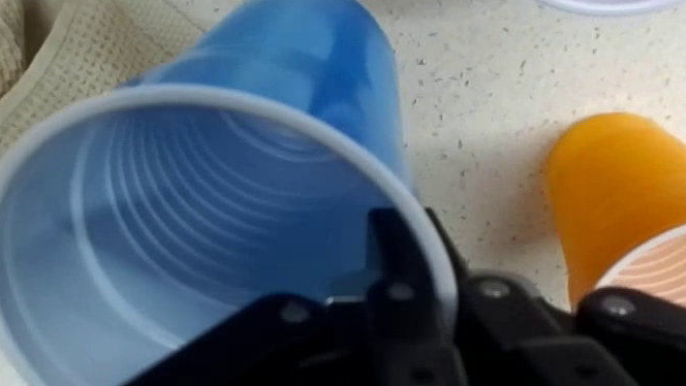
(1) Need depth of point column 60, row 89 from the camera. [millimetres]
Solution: around 284mm
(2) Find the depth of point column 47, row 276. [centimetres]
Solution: around 16.4cm
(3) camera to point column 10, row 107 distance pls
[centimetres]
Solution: around 26.7cm
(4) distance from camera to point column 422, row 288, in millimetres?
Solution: around 132mm
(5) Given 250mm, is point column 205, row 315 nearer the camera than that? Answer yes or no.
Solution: yes
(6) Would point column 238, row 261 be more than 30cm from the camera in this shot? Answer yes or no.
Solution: no
